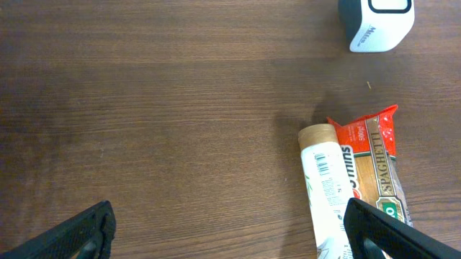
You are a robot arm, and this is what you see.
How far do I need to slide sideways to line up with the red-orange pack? 16.9 cm right.
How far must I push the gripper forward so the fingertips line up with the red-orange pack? Looks like 19.0 cm.
